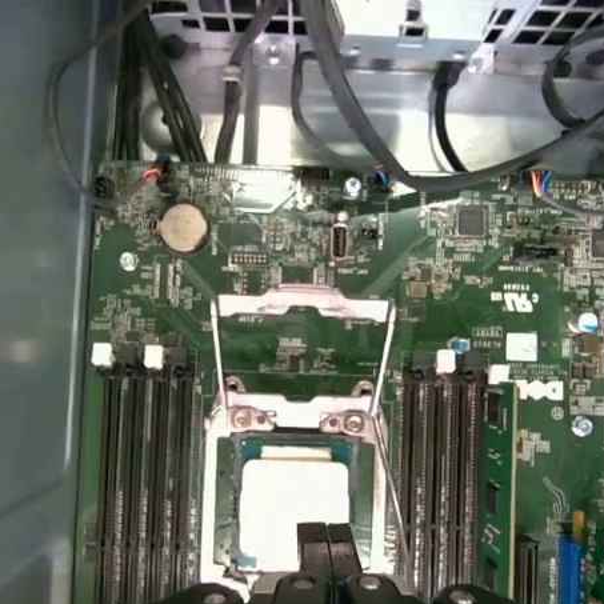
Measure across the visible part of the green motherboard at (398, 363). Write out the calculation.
Actual size ≈ 16.1 cm
Edge pixels: (398, 191), (398, 572)
Apparent size = 572 - 191 = 381 px
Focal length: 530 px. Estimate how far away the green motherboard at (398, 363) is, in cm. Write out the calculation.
Depth = focal length * actual size / apparent size = 530 * 16.1 / 381 = 22.4 cm
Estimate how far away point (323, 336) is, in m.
0.22
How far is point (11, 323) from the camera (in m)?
0.17
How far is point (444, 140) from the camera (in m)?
0.23
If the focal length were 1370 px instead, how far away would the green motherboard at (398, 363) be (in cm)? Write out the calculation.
Depth = focal length * actual size / apparent size = 1370 * 16.1 / 381 = 57.9 cm
